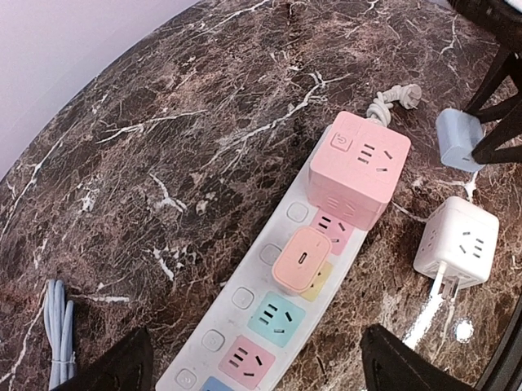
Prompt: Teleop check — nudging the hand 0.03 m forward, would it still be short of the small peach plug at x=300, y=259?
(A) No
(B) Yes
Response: (B) Yes

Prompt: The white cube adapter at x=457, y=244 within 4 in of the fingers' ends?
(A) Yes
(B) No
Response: (B) No

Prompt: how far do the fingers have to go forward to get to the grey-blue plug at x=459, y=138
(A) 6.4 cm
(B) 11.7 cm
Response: (B) 11.7 cm

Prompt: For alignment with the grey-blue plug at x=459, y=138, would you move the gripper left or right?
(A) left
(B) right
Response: (B) right

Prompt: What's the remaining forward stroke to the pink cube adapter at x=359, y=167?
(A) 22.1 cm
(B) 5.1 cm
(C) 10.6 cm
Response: (C) 10.6 cm

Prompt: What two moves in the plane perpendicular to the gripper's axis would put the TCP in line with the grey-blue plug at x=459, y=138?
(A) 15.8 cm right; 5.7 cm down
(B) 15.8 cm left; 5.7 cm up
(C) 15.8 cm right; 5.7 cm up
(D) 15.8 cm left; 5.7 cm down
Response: (C) 15.8 cm right; 5.7 cm up

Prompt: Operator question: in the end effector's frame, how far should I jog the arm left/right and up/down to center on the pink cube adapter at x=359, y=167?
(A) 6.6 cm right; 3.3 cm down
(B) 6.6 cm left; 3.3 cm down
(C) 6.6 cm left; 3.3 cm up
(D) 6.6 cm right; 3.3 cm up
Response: (D) 6.6 cm right; 3.3 cm up

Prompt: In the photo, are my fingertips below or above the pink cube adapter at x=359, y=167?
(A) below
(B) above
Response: (A) below

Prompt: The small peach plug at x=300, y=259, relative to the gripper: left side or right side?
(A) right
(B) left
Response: (A) right

